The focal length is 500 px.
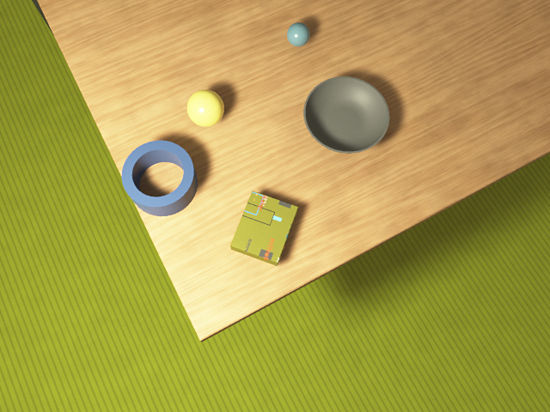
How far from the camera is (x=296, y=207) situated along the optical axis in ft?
2.459

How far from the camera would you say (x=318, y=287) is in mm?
1598

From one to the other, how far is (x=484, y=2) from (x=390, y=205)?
1.456 feet

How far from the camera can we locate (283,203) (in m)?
0.751

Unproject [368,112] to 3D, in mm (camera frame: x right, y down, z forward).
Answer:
(155, -156, 825)

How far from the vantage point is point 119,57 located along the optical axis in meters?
0.855

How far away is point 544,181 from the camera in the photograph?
1.733 meters

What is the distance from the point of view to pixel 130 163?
2.438ft

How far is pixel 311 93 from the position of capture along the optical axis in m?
0.804

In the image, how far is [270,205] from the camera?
749 mm

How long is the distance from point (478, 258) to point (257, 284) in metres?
1.141

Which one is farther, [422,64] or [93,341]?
[93,341]

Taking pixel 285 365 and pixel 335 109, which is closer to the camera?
pixel 335 109

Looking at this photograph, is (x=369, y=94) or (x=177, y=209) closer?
(x=177, y=209)

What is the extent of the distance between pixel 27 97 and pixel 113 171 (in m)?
0.438

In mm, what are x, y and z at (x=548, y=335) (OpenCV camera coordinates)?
(864, 408, 1568)

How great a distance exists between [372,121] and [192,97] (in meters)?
0.293
